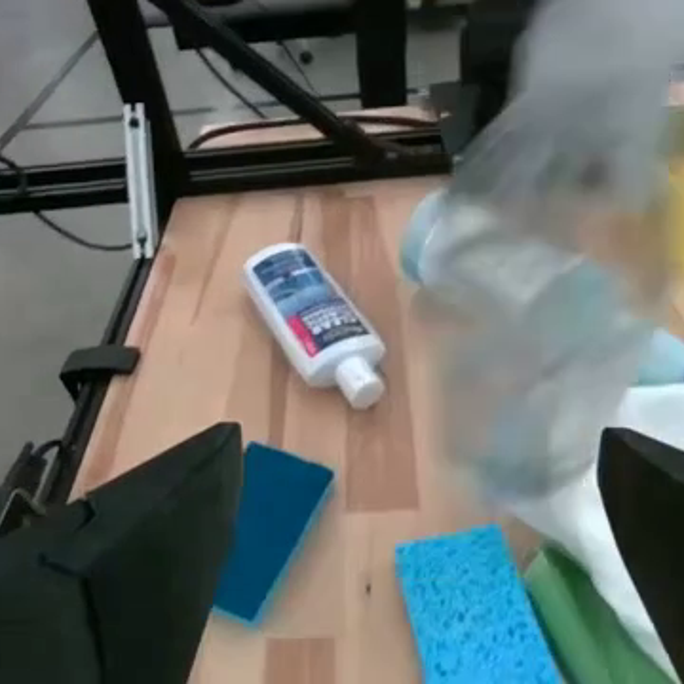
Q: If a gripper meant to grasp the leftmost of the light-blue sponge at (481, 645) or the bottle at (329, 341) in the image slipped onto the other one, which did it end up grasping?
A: the light-blue sponge
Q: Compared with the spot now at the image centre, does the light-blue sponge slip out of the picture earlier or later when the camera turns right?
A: later
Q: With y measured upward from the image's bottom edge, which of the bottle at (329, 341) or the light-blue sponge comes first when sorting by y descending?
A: the bottle
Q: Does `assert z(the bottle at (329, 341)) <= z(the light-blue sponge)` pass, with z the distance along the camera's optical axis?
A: no
